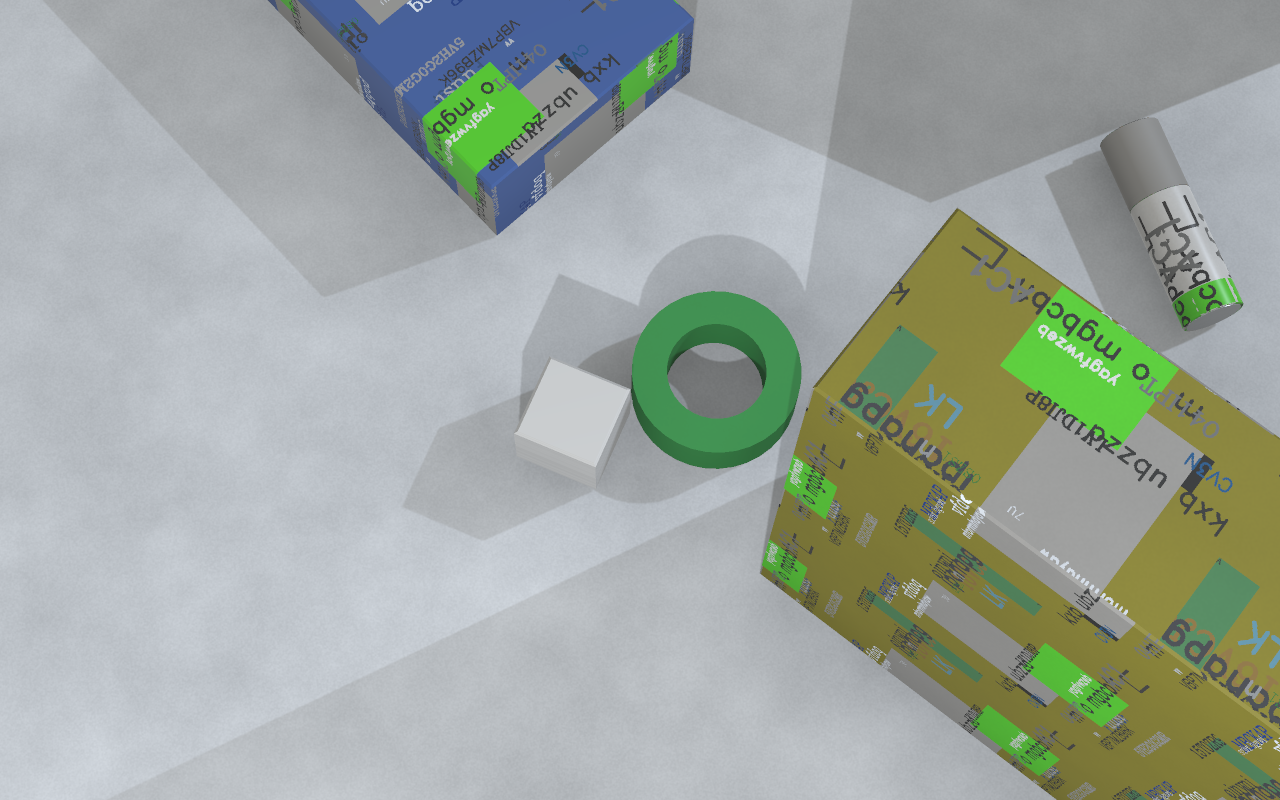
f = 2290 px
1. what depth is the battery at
75.1 cm
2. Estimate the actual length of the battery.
7.2 cm
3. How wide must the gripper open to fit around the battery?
2.1 cm
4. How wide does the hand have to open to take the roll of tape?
5.3 cm
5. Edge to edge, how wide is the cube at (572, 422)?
3.0 cm
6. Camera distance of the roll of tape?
74.3 cm
